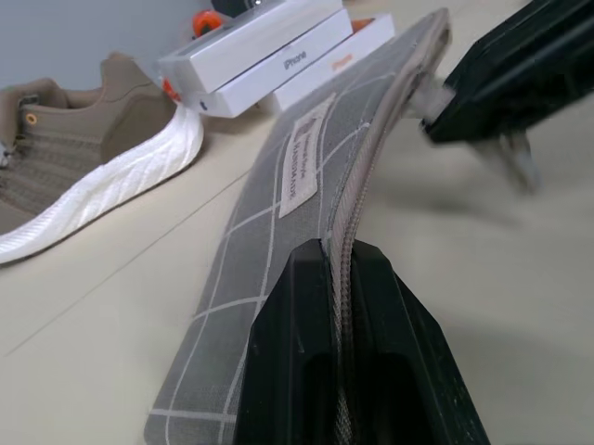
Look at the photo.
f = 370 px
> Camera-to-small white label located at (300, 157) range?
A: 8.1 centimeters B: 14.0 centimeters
B
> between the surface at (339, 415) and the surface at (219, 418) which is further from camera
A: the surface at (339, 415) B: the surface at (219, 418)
B
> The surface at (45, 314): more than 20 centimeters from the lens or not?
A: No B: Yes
B
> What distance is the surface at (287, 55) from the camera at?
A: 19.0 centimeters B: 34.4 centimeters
B
